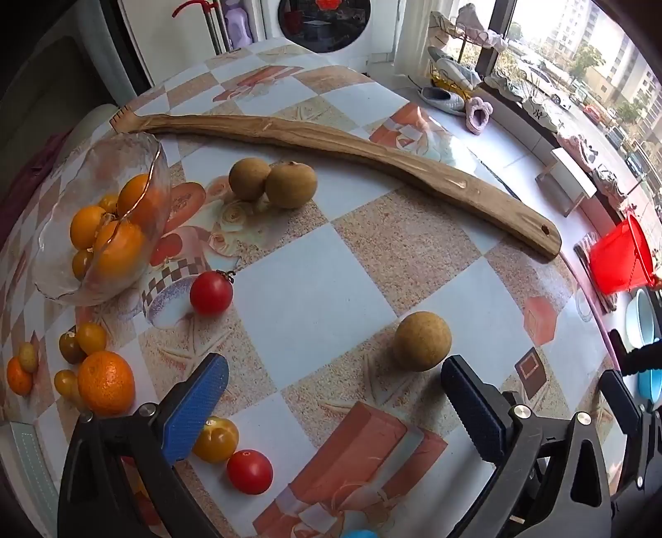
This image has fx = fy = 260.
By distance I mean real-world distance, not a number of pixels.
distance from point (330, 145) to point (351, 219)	0.05 metres
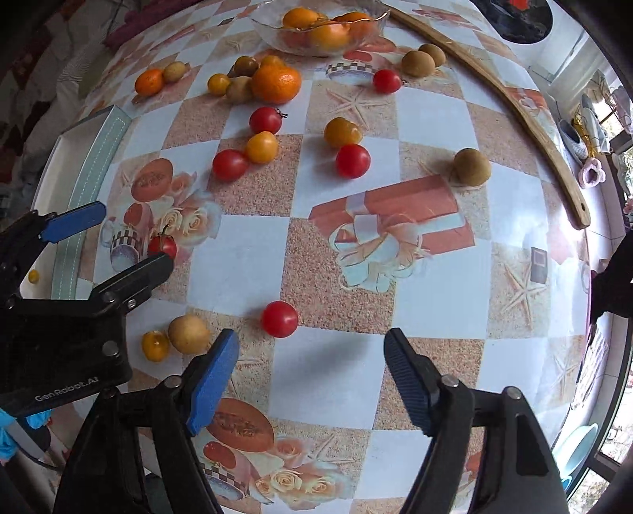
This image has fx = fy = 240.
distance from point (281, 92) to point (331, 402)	0.21 metres
